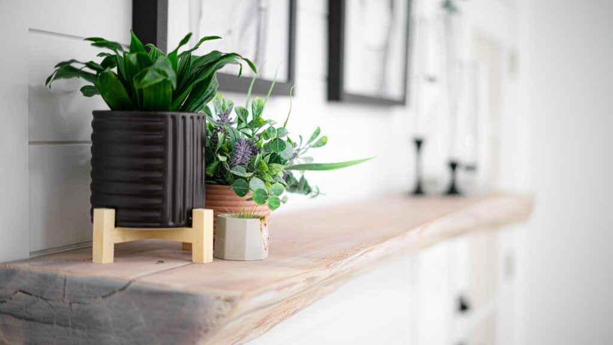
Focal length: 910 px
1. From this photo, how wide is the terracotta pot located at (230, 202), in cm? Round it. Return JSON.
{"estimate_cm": 8}
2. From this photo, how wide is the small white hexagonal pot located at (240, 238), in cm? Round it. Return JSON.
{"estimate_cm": 6}
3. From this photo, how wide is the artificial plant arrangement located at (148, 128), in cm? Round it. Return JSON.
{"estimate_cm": 21}
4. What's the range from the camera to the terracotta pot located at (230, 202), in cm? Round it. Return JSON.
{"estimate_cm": 115}
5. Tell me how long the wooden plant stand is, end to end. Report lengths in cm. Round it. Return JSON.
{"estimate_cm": 14}
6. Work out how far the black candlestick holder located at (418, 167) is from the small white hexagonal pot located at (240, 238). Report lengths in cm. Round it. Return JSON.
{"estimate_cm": 114}
